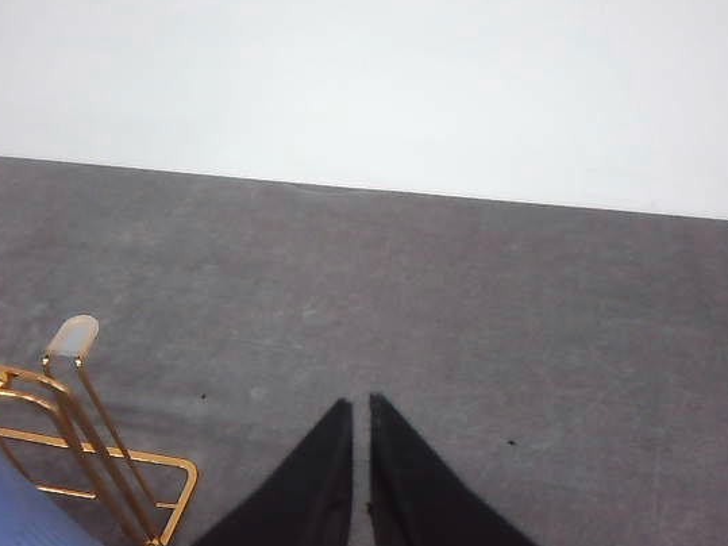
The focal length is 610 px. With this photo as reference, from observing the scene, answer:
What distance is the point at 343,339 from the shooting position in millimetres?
498

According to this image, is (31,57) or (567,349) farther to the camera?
(31,57)

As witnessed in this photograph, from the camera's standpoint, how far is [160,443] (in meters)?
0.427

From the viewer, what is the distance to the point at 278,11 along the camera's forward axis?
56.8 cm

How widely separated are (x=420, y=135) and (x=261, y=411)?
0.322 metres

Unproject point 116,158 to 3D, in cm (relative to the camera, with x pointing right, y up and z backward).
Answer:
(-28.6, 13.2, -70.8)

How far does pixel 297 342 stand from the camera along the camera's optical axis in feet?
1.626

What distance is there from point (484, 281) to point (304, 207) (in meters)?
0.206

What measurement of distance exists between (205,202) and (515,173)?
32.2 cm

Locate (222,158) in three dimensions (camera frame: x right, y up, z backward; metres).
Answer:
(-0.158, 0.127, -0.678)

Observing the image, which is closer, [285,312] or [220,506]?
[220,506]

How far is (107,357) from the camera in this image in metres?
0.487

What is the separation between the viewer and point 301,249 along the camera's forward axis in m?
0.583

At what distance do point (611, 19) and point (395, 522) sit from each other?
541mm

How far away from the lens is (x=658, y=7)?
0.508 metres

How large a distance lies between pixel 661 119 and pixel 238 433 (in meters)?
0.458

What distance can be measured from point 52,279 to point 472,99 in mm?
423

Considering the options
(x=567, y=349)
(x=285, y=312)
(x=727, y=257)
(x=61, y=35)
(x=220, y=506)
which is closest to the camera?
(x=220, y=506)

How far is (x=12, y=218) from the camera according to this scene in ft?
2.062

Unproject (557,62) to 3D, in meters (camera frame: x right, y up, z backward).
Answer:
(0.172, 0.187, -0.548)

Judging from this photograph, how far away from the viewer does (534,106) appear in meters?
0.575

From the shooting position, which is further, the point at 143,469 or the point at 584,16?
the point at 584,16

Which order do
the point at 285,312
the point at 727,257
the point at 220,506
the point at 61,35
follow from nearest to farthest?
the point at 220,506
the point at 285,312
the point at 727,257
the point at 61,35
